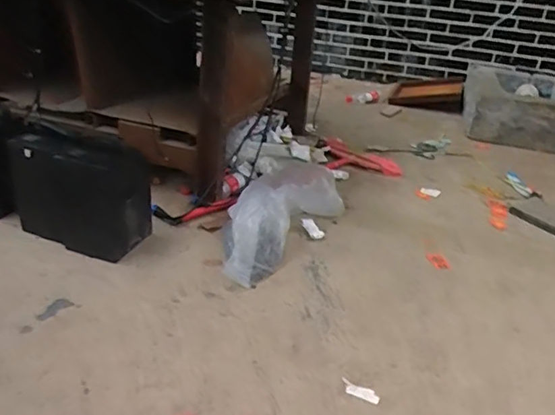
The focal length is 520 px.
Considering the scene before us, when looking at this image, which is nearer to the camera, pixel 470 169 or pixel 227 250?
pixel 227 250

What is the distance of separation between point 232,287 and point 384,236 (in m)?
0.55

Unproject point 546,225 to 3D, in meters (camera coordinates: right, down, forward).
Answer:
(0.876, 0.058, 1.690)

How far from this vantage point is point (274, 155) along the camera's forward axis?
1829mm

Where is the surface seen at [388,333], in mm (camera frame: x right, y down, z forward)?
(248, 282, 1155)

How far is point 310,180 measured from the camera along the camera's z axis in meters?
1.65

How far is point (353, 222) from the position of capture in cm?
160.8

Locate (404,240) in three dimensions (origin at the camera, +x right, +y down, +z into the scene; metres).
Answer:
(0.380, 0.098, 1.556)

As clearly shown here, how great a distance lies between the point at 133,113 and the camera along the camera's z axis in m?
1.47

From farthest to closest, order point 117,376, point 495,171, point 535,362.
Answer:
point 495,171
point 535,362
point 117,376

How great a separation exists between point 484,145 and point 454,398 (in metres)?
1.56

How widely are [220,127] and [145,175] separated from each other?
0.28 m

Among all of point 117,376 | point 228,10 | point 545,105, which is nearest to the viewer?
point 117,376

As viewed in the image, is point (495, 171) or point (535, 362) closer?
point (535, 362)

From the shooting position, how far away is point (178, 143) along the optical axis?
5.017ft

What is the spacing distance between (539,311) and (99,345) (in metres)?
1.03

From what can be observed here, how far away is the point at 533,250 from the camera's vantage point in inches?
60.82

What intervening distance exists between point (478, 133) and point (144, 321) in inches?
68.98

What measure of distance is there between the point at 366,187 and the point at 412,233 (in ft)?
0.97

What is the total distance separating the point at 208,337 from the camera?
1093 millimetres

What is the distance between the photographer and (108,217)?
1308 millimetres

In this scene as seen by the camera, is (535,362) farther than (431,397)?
Yes

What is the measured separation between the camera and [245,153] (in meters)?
1.70
